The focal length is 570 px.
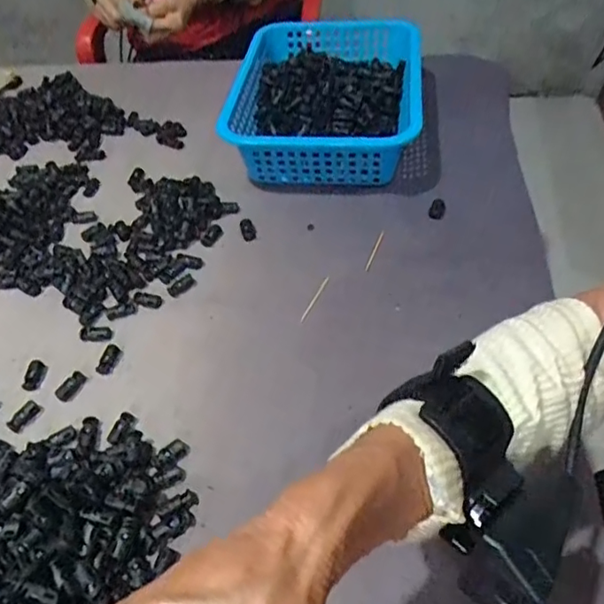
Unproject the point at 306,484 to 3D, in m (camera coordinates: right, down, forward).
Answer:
(0.002, 0.064, 0.200)

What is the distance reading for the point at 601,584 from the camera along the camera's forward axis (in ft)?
1.182

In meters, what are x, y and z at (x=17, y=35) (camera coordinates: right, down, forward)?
(-0.849, -0.794, 1.701)

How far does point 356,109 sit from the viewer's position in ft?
2.240

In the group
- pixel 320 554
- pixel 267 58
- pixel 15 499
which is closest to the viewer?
pixel 320 554

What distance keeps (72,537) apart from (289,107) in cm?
52.1

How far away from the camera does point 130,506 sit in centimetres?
40.1

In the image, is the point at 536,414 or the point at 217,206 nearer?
the point at 536,414

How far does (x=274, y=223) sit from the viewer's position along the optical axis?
0.618 metres

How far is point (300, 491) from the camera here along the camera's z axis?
0.198 m

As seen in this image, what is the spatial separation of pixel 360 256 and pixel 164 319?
0.203 meters

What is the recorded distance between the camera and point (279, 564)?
0.572 feet

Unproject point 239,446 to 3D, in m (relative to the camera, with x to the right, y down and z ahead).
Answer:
(-0.049, 0.114, 0.448)

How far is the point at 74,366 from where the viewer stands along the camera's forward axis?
0.511m

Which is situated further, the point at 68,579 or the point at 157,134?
the point at 157,134

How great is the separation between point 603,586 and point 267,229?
0.428 meters

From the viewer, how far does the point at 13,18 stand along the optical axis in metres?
1.669

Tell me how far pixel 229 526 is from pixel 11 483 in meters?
0.163

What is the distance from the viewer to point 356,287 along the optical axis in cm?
54.4

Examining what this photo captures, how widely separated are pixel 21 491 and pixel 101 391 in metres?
0.108

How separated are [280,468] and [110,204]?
39.3cm

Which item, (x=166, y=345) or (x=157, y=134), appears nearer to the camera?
(x=166, y=345)

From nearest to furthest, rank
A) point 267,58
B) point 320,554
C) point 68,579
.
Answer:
point 320,554 → point 68,579 → point 267,58
